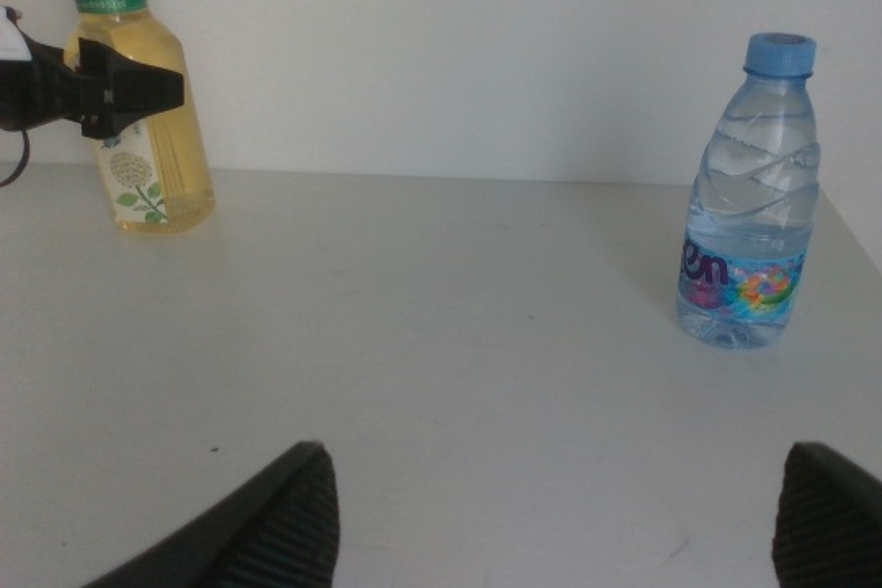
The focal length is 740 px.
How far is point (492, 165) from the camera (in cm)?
63.0
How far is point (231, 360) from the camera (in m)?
0.414
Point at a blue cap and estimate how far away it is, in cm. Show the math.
Position in the image: (781, 51)
Endpoints: (748, 51), (811, 58)
Span in pixels = √((811 − 748)² + (58 − 51)²) = 63 px
Actual span ≈ 2.9 cm
Depth = focal length × actual span / span in pixels = 740 × 2.9 / 63 = 34.1 cm
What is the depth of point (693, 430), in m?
0.373
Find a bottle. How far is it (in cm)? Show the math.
Position in the image: (757, 188)
Endpoints: (723, 347), (787, 35)
Span in pixels = √((787 − 723)² + (347 − 35)²) = 318 px
Actual span ≈ 17.0 cm
Depth = focal length × actual span / span in pixels = 740 × 17.0 / 318 = 39.6 cm
